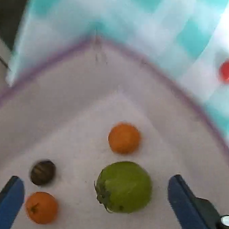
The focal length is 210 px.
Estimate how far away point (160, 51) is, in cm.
31.0
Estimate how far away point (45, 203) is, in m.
0.268
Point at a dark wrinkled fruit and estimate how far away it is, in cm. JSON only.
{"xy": [43, 172], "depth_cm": 30.1}
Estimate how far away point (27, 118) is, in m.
0.319
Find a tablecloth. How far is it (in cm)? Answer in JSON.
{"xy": [203, 1], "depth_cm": 28.5}
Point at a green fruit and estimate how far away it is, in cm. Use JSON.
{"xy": [124, 186], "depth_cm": 21.3}
